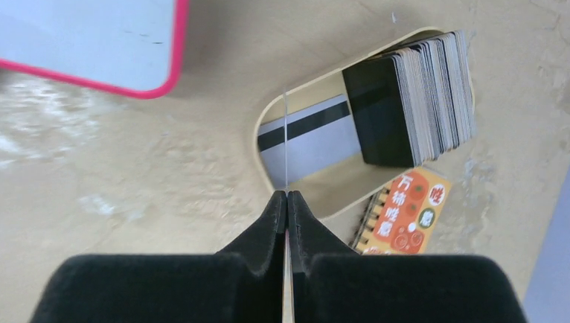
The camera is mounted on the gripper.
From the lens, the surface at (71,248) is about 9.4 inches away.
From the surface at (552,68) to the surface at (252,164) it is 13.5 inches.
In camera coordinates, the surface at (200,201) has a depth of 10.2 inches.
